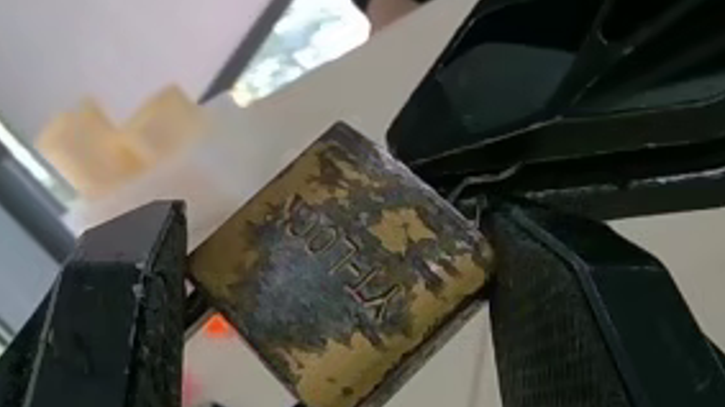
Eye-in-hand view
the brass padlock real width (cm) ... 2.4
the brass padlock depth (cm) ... 10.3
